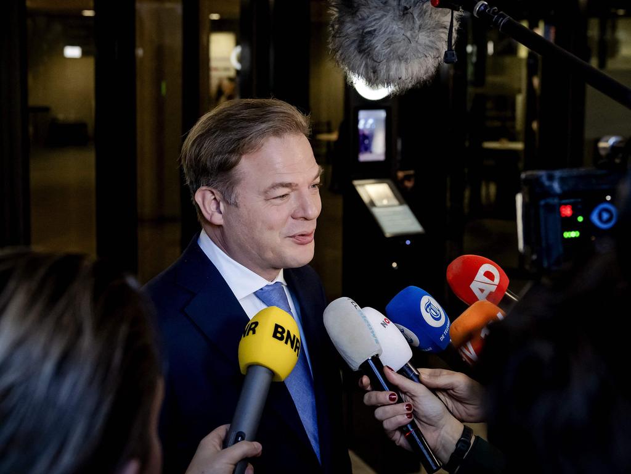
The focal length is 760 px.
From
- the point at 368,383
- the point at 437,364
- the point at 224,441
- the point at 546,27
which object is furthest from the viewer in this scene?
the point at 546,27

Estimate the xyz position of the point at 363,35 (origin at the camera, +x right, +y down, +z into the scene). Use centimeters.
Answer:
(9, -39, 150)

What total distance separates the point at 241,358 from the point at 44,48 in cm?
355

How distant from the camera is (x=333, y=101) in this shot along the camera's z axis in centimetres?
543

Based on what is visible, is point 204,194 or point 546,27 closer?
point 204,194

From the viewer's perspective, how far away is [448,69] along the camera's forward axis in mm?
5523

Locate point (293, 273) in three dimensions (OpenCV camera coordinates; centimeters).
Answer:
(-6, 9, 188)

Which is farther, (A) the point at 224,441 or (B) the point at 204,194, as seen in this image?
(B) the point at 204,194

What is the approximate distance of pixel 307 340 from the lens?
70.1 inches

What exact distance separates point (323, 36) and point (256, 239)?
3.90 meters

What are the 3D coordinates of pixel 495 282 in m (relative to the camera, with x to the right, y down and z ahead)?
(0.40, 0.10, 1.71)

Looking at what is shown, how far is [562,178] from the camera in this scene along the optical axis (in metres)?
1.86

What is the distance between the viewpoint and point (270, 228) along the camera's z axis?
5.57 feet

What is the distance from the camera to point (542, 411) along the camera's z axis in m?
0.76

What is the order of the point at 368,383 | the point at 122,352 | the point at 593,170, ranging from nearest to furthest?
the point at 122,352 → the point at 368,383 → the point at 593,170

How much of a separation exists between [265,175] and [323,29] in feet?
12.7

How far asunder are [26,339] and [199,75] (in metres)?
4.69

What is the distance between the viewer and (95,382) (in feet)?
2.37

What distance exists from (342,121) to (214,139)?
12.7 ft

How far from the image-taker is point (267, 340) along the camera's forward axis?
1298mm

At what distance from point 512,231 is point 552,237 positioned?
567cm

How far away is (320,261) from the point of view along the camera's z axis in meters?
5.76

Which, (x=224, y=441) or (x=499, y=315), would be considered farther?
(x=499, y=315)
